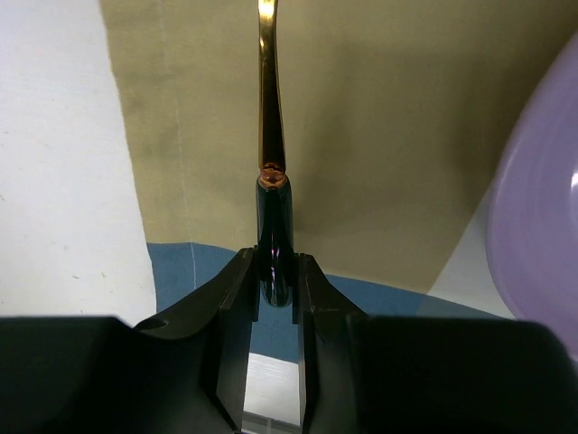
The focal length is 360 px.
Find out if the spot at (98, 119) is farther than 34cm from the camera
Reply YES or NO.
NO
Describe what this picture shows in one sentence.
A black gripper holds a utensil with a gold stem and a dark green handle above a tan and blue cloth mat on a white surface, with a smooth purple rounded object at the right.
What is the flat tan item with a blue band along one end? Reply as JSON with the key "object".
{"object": "cloth placemat"}
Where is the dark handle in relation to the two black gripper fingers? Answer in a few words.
Between the gripper fingers
